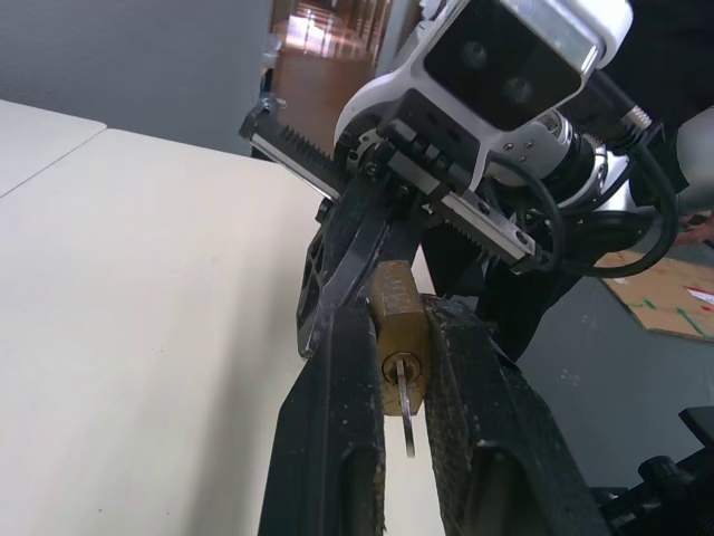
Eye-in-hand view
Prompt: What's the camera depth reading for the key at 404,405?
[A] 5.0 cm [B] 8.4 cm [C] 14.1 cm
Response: B

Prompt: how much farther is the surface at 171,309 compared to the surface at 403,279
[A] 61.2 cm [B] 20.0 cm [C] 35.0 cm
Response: B

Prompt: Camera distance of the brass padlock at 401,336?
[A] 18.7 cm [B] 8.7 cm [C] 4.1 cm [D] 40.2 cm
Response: B

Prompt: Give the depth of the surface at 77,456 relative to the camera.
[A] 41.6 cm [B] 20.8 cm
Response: B

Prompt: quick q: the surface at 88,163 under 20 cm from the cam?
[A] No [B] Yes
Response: A

